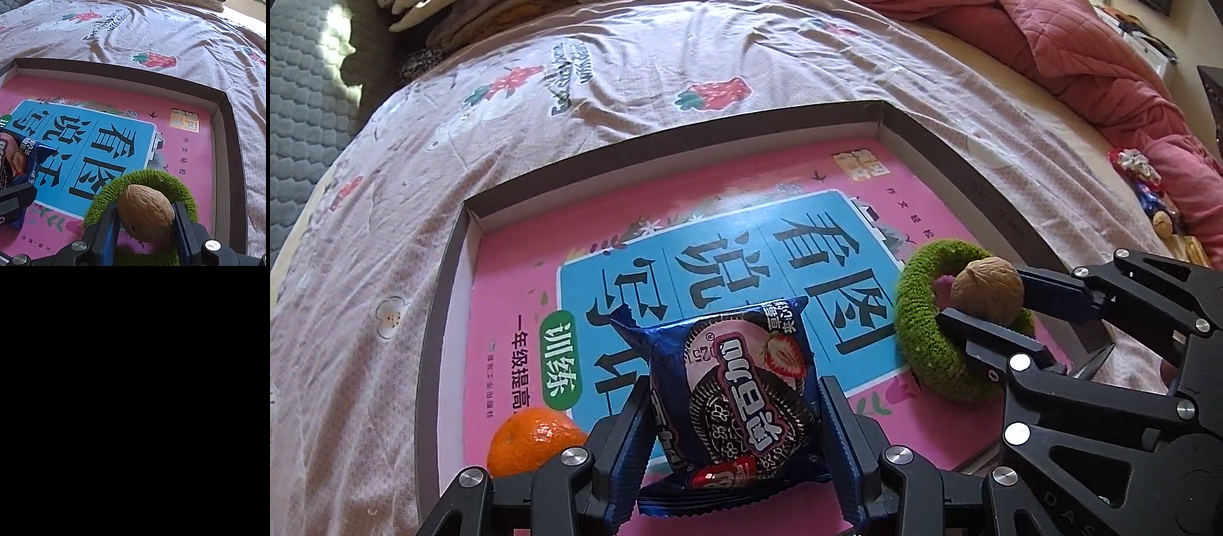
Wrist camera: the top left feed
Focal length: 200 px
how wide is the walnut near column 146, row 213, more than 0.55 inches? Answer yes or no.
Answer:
Yes
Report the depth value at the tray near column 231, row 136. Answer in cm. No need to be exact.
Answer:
18 centimeters
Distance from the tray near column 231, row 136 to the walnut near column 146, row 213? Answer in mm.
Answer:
121 millimeters
